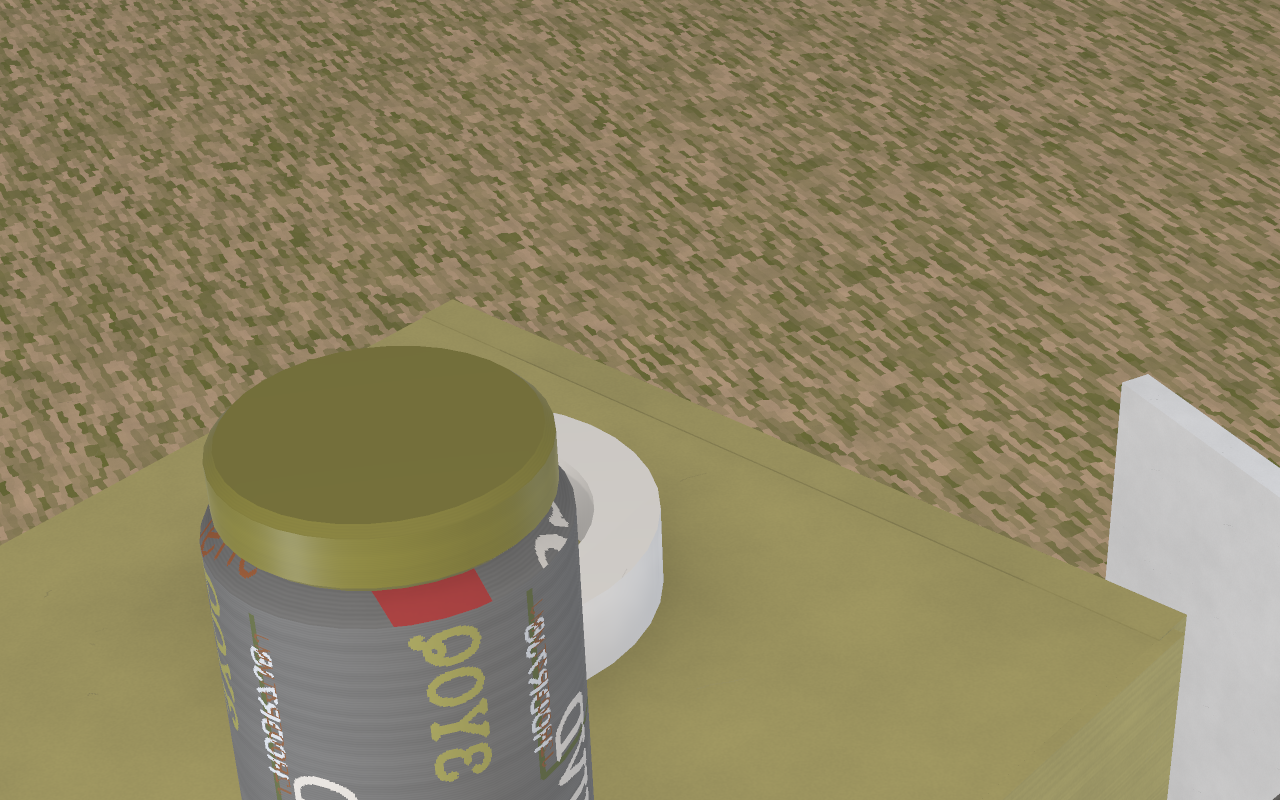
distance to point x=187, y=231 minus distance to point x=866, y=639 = 3.39 m
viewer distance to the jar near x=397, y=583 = 0.43 m
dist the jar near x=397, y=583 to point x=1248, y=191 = 3.73 m
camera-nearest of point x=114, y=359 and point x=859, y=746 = point x=859, y=746
